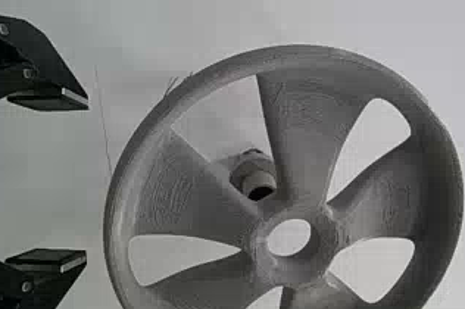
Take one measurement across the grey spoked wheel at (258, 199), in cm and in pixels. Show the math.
True size: about 26.7 cm
Opposite edges: (108, 199), (461, 199)
Size in the image = 461 - 108 = 353 px
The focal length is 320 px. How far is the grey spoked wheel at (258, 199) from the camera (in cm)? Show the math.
Distance from the camera = focal length * true size / size in the image = 320 * 26.7 / 353 = 24.2 cm
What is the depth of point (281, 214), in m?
0.239
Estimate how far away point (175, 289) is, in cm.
26.8
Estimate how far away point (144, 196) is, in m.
0.233
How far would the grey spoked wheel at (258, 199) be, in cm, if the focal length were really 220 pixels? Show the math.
Distance from the camera = focal length * true size / size in the image = 220 * 26.7 / 353 = 16.6 cm
